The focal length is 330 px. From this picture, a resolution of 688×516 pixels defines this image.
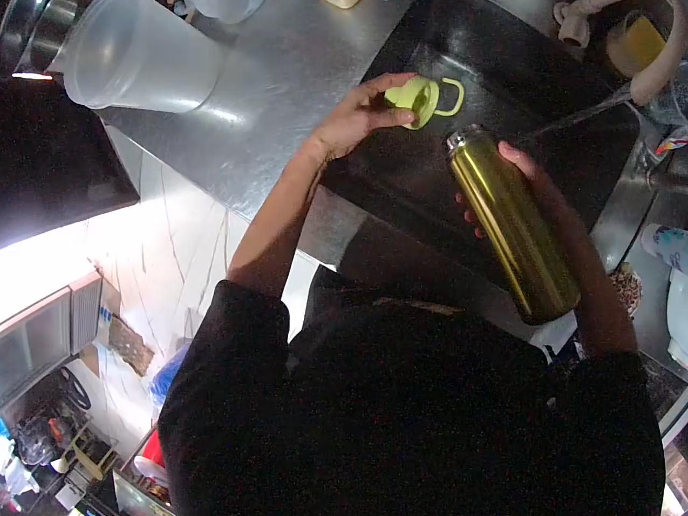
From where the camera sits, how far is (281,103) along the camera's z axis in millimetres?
465

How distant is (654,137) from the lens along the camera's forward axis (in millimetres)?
365

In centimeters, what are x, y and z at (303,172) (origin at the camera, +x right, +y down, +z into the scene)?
(-4.6, -9.3, 35.6)

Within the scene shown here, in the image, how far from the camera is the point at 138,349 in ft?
6.820

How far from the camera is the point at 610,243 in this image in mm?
455

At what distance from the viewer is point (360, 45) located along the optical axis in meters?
0.431

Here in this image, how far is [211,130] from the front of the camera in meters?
0.497

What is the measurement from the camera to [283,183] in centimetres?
35.8

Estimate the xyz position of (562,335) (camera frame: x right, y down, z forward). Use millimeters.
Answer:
(392, 151, 500)

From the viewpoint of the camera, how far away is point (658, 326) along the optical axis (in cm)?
47.0

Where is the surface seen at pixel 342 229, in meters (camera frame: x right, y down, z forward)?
(-0.003, -0.046, 0.524)

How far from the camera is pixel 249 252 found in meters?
0.359

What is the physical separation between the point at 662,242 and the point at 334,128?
1.842 ft
